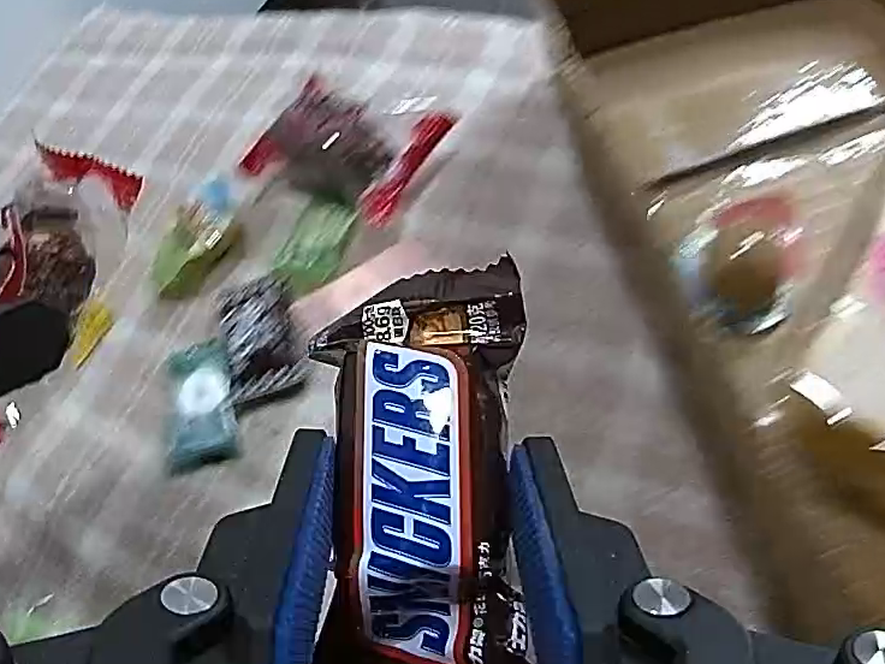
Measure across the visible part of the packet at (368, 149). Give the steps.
Physical size ≈ 5.9 cm
Edges: (279, 114), (419, 170)
Size in the image = √((419 − 279)² + (170 − 114)²) = 151 px
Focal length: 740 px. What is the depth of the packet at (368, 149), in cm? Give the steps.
Distance = focal length × physical size / size in the image = 740 × 5.9 / 151 = 28.9 cm
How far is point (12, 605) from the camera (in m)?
0.217
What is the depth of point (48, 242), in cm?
17.0
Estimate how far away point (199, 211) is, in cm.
28.3
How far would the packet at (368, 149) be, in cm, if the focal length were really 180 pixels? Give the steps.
Distance = focal length × physical size / size in the image = 180 × 5.9 / 151 = 7.0 cm
